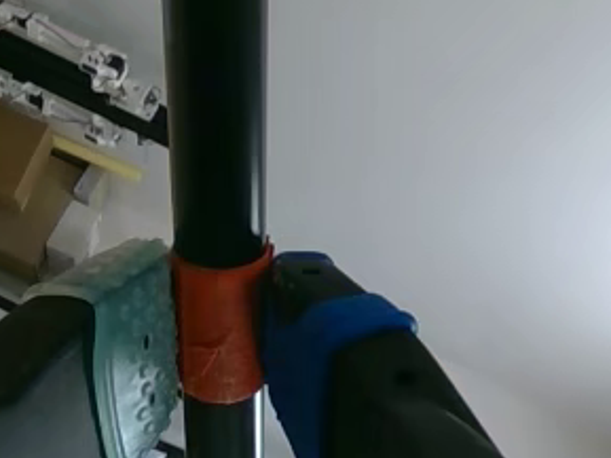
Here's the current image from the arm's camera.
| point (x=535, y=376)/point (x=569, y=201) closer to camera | point (x=569, y=201) |
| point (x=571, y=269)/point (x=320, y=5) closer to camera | point (x=320, y=5) |
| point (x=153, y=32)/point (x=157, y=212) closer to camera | point (x=153, y=32) |
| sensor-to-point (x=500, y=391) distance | 8.4 feet |
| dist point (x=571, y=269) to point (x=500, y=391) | 2.6 feet |
